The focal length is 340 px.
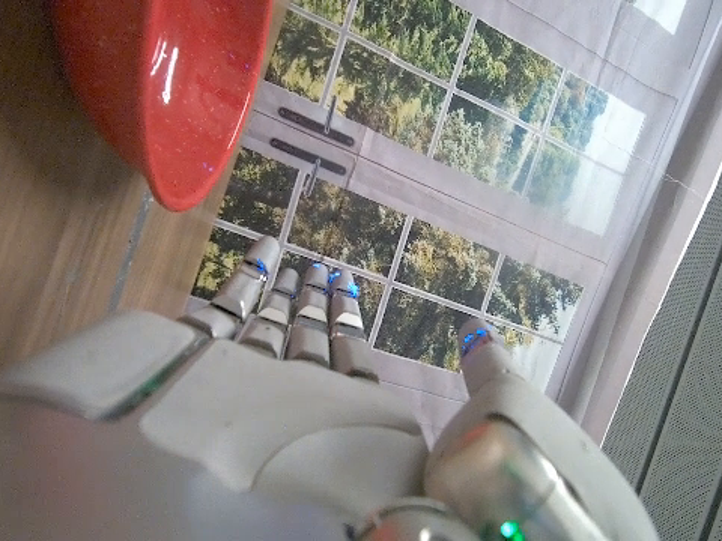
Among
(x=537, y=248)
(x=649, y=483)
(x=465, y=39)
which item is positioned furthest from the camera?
(x=649, y=483)

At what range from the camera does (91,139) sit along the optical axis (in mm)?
185

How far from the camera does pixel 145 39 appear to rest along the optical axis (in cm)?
10.7

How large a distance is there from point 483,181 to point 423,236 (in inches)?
5.74

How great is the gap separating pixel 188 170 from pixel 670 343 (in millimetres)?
1613

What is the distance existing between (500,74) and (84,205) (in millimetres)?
636

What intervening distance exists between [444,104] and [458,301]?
322mm

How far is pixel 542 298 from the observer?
66.0cm

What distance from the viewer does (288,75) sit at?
53.3 centimetres

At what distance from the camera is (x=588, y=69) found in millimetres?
629

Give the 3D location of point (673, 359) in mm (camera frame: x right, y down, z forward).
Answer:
(1118, 298, 1180)

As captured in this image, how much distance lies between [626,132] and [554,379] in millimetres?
471

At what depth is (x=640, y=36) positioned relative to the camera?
2.104 feet

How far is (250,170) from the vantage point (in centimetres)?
53.1

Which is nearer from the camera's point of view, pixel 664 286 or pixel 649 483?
pixel 664 286

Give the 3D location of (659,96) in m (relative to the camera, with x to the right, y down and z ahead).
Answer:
(0.583, -0.312, 0.660)

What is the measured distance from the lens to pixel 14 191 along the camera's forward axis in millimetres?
148

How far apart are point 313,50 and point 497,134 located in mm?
338

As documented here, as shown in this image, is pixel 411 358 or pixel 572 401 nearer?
pixel 411 358

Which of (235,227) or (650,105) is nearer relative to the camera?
(235,227)

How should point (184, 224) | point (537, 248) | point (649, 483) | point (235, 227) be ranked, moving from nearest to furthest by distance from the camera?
point (184, 224) < point (235, 227) < point (537, 248) < point (649, 483)

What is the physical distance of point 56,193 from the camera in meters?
0.173

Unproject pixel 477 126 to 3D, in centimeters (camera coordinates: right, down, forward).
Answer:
(20.6, -23.3, 60.0)
